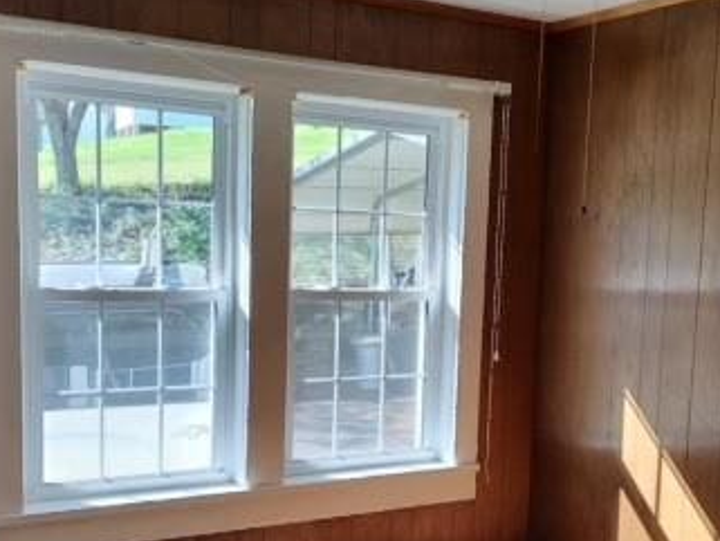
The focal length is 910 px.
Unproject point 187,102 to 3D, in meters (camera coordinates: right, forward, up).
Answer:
(-0.63, 3.42, 0.61)

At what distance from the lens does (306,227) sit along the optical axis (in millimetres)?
3623

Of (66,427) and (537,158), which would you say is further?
(537,158)

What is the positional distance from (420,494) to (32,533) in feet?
5.08

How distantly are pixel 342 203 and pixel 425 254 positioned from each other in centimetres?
46

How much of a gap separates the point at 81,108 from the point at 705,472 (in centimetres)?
257

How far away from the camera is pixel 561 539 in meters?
3.91

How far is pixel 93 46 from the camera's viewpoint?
314cm

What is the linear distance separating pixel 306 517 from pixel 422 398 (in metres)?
0.76

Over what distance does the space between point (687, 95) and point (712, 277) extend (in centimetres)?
68

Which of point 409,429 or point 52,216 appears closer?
point 52,216

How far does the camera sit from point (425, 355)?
3932 mm

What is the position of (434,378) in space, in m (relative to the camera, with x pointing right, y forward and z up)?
(0.33, 3.94, -0.47)

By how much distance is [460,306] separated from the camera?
387 centimetres

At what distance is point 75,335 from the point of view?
10.7ft

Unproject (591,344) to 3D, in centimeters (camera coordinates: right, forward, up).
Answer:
(98, 379, -31)

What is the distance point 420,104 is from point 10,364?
184 centimetres

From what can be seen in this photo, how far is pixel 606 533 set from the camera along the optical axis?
367 centimetres

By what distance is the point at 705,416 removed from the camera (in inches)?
127

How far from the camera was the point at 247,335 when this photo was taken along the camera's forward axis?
343 cm

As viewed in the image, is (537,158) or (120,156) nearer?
(120,156)
